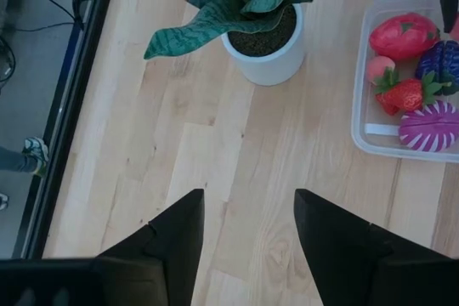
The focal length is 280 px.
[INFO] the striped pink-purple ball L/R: right
